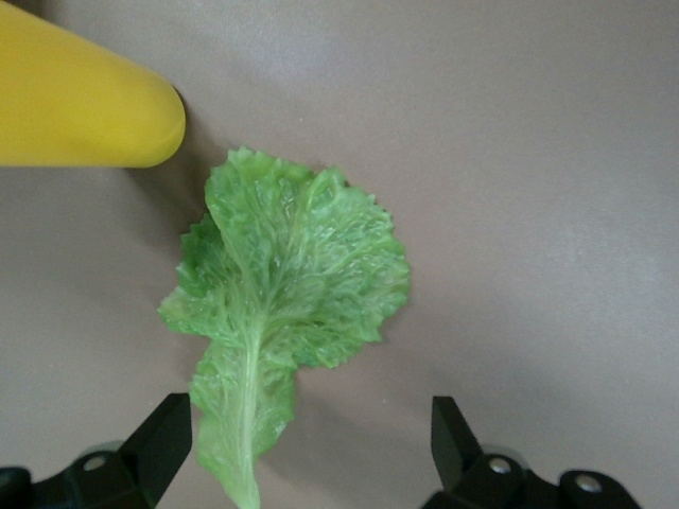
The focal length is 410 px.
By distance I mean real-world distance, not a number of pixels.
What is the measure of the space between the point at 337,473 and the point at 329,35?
0.788 ft

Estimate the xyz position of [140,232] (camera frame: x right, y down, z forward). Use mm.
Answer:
(-108, -13, 218)

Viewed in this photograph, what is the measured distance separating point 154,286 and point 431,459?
18.6 centimetres

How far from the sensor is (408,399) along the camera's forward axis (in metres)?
0.232

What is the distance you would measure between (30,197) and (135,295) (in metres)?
0.075

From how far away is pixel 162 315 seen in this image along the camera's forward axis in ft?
0.685

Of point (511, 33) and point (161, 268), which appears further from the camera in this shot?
point (161, 268)

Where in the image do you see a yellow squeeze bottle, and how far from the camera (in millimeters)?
[80,105], 128 millimeters

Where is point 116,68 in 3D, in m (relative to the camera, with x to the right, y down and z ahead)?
(-0.083, -0.069, 0.150)

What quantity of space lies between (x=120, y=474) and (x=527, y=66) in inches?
8.86

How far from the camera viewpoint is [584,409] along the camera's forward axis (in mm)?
229

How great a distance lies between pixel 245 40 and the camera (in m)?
0.197

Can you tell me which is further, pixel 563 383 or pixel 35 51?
pixel 563 383

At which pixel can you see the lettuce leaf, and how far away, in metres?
(282, 308), 0.199 metres

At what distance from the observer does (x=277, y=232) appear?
196 millimetres

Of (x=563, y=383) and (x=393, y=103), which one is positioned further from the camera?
(x=563, y=383)

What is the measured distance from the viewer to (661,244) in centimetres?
21.0

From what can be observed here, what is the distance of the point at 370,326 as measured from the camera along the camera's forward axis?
207 millimetres

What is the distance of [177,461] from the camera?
0.137 metres
